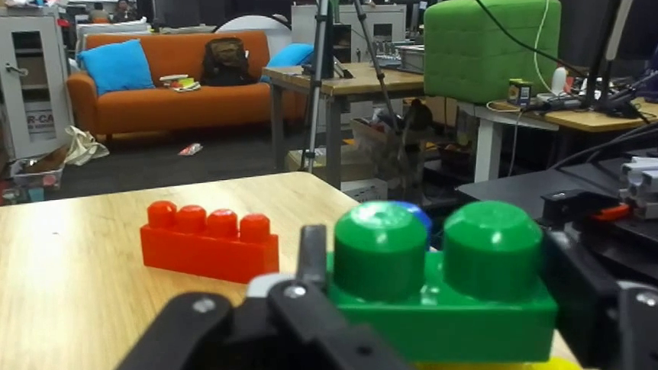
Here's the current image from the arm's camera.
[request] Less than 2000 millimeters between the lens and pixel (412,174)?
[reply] nope
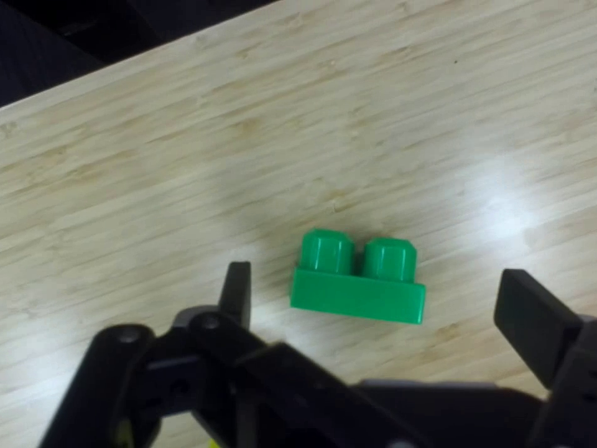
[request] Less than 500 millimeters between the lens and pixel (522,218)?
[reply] yep
